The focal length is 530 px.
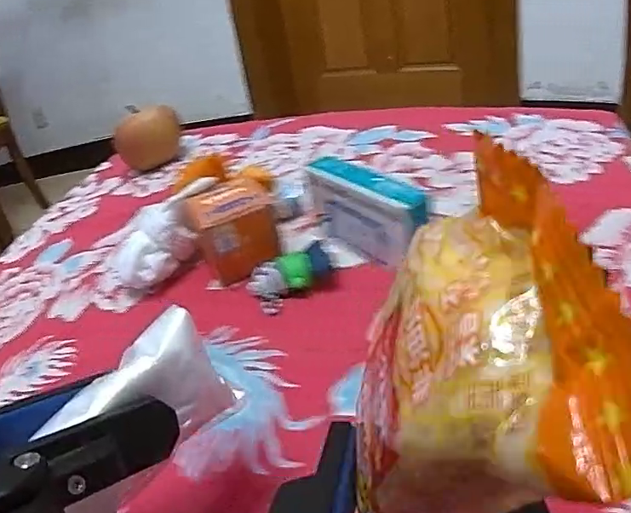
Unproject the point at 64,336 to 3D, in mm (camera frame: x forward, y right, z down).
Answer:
(305, -163, 46)

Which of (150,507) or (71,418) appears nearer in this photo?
(71,418)

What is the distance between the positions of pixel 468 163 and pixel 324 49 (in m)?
1.697

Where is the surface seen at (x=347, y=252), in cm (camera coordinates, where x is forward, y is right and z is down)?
(31.4, 1.9, -0.2)

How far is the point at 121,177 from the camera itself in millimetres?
516

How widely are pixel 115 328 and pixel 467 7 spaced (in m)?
1.764

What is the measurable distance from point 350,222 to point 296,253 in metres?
0.036

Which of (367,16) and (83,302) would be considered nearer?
(83,302)

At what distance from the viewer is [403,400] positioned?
0.062 meters

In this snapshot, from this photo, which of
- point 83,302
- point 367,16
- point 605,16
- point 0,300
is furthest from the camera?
point 367,16

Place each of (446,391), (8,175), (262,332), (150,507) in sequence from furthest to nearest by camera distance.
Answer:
(8,175), (262,332), (150,507), (446,391)

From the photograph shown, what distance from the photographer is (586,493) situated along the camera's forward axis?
0.043 meters

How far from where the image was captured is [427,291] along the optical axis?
64mm

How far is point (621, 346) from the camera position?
49mm

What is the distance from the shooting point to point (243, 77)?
1.857 meters

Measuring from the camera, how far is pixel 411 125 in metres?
0.470

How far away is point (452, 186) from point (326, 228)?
0.331 feet

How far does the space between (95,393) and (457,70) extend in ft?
6.309

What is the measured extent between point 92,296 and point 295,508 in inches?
11.50

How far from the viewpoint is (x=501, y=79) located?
1.616 metres

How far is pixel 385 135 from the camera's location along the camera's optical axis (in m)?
0.459

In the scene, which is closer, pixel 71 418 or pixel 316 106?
pixel 71 418

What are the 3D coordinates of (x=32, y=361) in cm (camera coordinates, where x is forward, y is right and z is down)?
(29.0, -18.0, 6.0)
